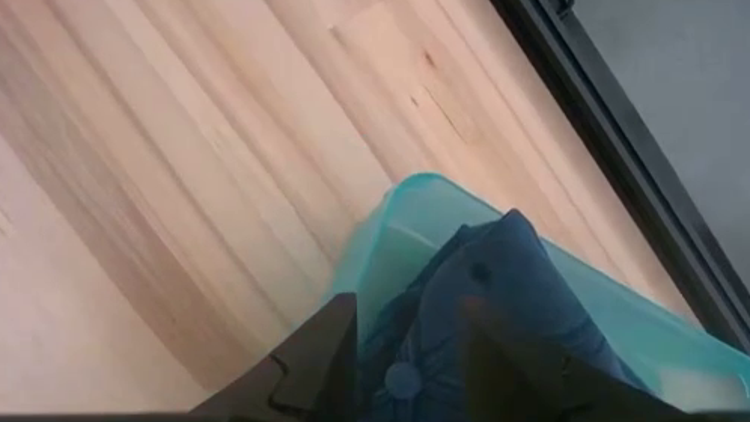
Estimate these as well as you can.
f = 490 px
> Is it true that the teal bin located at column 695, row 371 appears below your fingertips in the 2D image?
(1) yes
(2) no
(1)
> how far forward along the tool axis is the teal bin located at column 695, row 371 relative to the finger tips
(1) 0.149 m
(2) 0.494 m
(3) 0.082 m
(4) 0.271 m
(1)
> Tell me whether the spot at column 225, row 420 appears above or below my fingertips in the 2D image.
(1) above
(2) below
(2)
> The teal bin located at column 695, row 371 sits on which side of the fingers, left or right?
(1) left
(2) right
(2)
